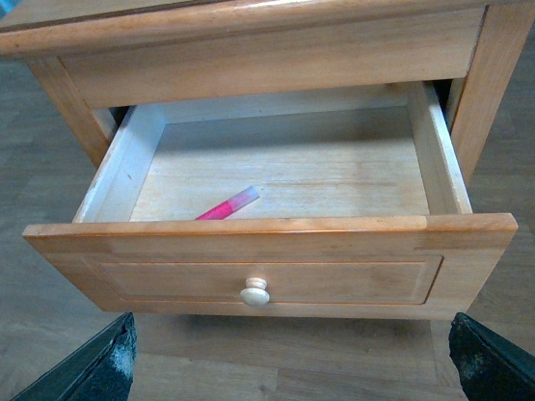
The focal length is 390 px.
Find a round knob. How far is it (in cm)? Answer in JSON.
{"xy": [254, 296], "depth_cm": 31.5}
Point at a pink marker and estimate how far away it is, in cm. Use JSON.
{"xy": [222, 211], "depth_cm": 42.1}
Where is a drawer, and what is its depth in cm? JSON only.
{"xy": [361, 227], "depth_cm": 26.0}
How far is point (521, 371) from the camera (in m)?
0.075
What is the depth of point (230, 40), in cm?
32.8
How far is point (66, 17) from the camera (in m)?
0.331
